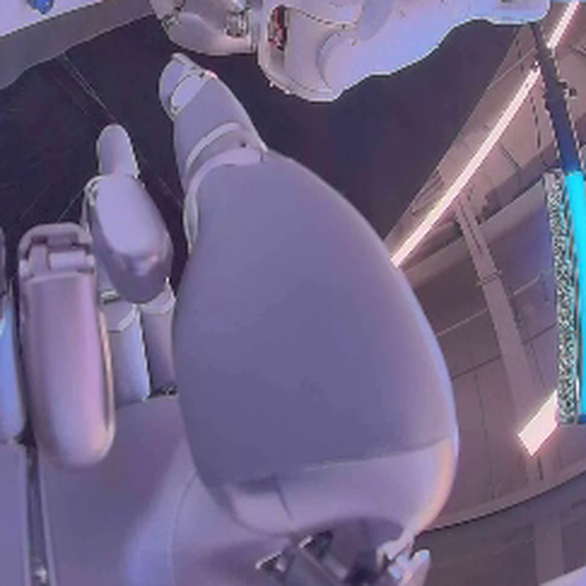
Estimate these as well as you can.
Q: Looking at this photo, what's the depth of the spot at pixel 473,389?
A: About 2.63 meters
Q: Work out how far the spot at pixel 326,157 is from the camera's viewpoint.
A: About 1.11 meters
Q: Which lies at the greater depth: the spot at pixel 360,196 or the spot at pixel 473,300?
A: The spot at pixel 473,300
